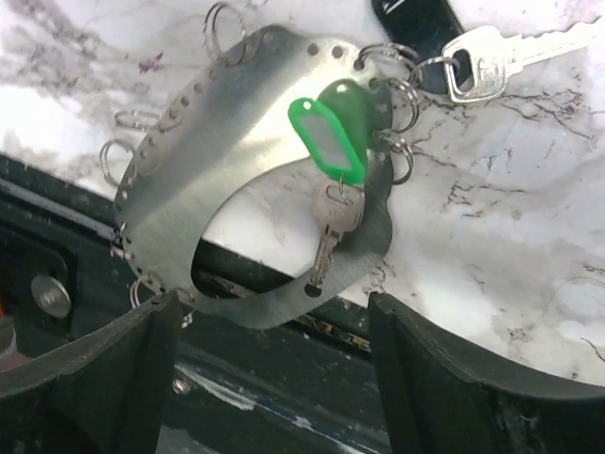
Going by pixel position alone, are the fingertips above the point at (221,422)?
Yes.
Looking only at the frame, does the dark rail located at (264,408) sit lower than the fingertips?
Yes.
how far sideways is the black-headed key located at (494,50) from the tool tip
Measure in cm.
For the black-headed key located at (494,50): 7.9 cm to the right.
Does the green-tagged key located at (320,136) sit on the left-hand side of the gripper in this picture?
no
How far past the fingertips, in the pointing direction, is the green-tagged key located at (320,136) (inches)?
About 2.3 in.
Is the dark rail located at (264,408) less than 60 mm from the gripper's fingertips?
no
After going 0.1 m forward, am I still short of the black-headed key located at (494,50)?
no
